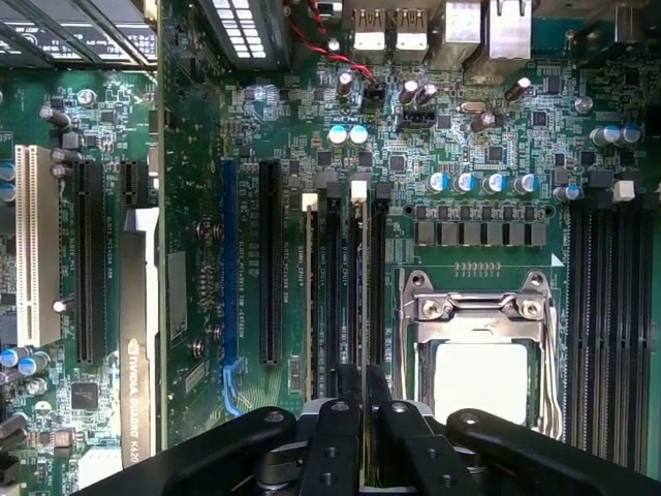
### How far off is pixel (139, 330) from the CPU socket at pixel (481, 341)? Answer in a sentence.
Measured point to point, the CPU socket at pixel (481, 341) and pixel (139, 330) are 14 cm apart.

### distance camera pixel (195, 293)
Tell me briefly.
Pixel (195, 293) lies at roughly 14 cm from the camera.

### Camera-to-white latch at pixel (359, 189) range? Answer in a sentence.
The distance between the camera and the white latch at pixel (359, 189) comes out to 17 cm.

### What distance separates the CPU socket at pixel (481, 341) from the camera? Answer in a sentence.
The CPU socket at pixel (481, 341) is at a depth of 18 cm.

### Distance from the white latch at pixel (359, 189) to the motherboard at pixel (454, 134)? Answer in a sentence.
The segment joining the motherboard at pixel (454, 134) and the white latch at pixel (359, 189) has a length of 6 cm.

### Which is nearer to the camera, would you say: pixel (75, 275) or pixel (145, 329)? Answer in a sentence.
Weighing pixel (75, 275) against pixel (145, 329) for camera distance, the nearer is pixel (145, 329).

